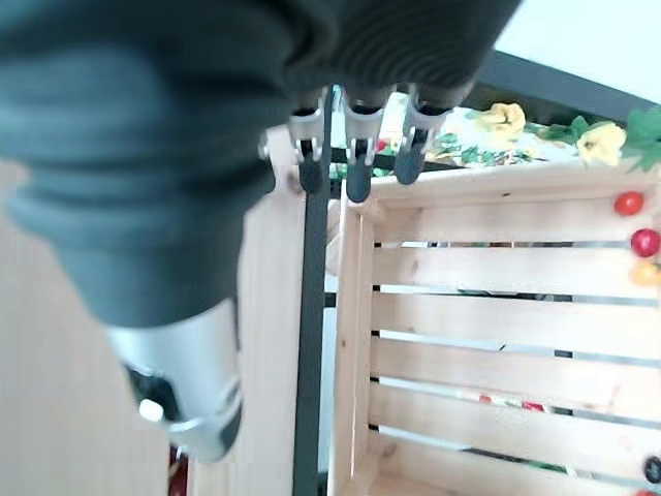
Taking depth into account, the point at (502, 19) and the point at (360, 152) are 3.6 in apart.
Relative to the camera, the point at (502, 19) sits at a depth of 2.4 in.
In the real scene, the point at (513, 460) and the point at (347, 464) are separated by 7.7 in, point to point.
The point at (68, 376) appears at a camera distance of 4.7 in.
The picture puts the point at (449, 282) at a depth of 18.2 in.
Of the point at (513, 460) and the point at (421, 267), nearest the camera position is the point at (513, 460).
